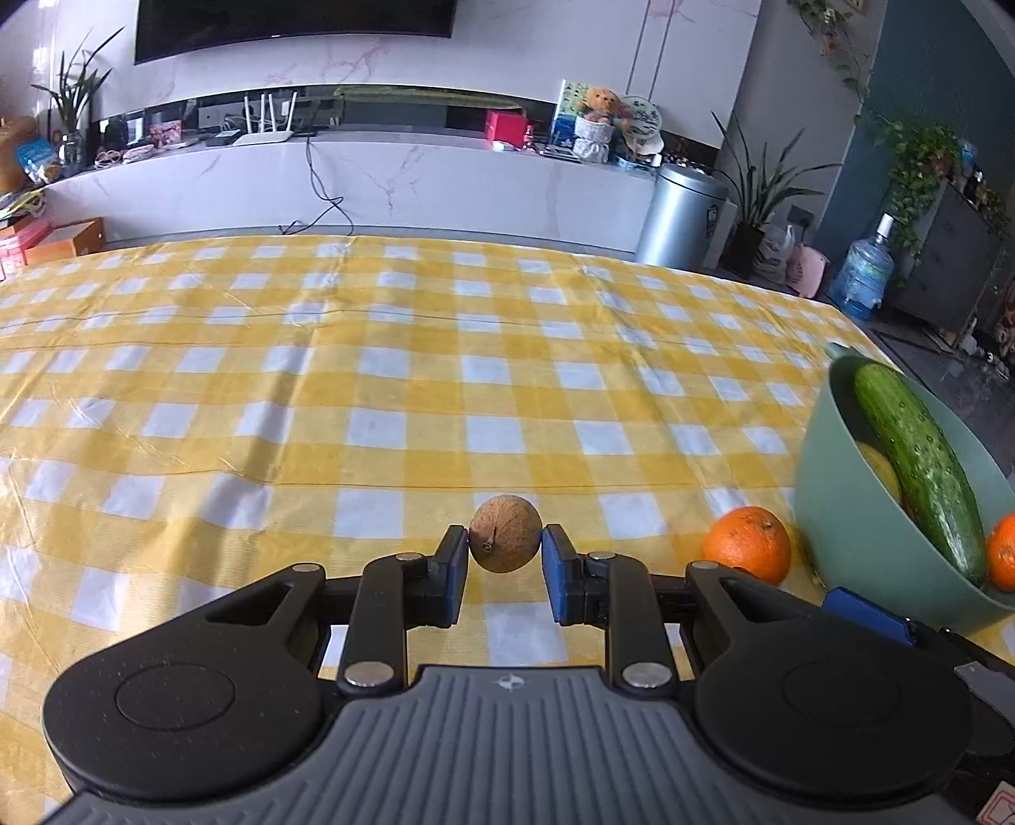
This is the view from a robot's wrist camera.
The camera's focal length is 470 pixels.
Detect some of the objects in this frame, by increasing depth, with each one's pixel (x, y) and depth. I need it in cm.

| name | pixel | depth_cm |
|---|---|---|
| green bowl | [857, 539] | 16.7 |
| silver trash can | [685, 207] | 136.1 |
| red box | [510, 128] | 146.1 |
| green potted plant | [758, 191] | 163.9 |
| blue plastic water bottle | [859, 287] | 185.7 |

